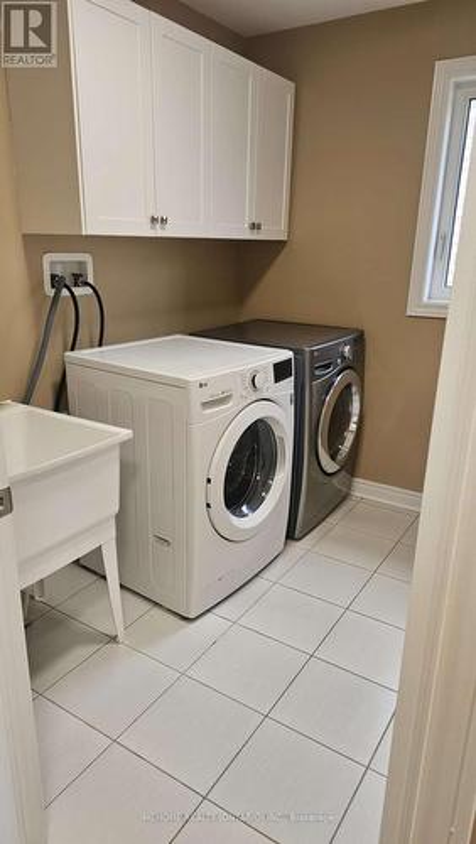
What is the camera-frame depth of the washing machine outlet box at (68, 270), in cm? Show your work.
Edge pixels: (42, 274), (93, 274)
Actual size across the view ≈ 19.2 cm
Size in the image = 93 - 42 = 51 px
Focal length ≈ 540 px
Distance = focal length * actual size / size in the image = 540 * 19.2 / 51 = 203.3 cm
